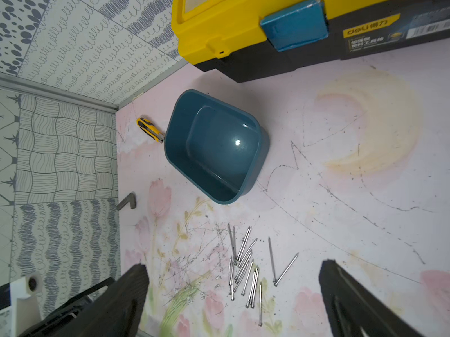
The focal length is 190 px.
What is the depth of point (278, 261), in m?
0.351
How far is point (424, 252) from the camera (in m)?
0.243
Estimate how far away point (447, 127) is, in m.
0.236
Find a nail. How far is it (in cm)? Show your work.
Pixel: (297, 253)
Endpoints: (275, 285), (298, 253)
Span in pixels = sqrt((298 - 275)^2 + (285 - 253)^2) = 39 px
True span ≈ 7.4 cm
Depth = focal length * true span / span in pixels = 190 * 7.4 / 39 = 36.1 cm
